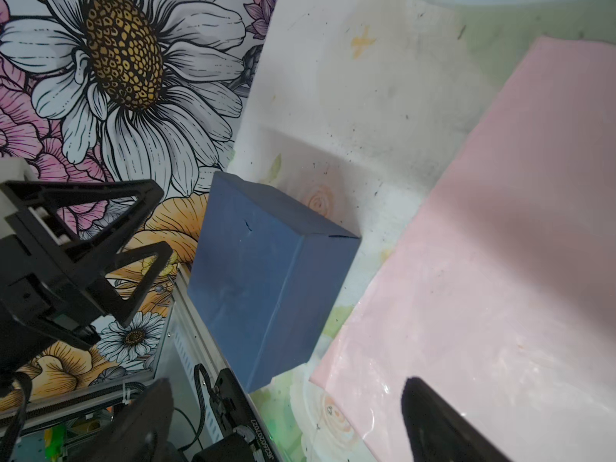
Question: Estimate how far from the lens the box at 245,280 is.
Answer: Roughly 20.1 cm.

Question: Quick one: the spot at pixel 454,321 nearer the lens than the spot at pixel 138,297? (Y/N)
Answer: Y

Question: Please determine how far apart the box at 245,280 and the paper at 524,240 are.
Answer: The distance is about 17.9 cm.

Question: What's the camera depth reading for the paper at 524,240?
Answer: The camera is 15.3 cm from the paper at 524,240.

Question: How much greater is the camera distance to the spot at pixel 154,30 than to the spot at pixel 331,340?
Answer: My estimate is 6.9 cm.

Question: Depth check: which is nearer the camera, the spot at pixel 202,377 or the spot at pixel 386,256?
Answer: The spot at pixel 386,256, I think.

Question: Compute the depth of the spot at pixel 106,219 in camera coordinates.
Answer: It's roughly 35.5 cm from the lens.

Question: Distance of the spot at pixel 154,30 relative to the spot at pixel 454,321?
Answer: About 41.0 cm apart.

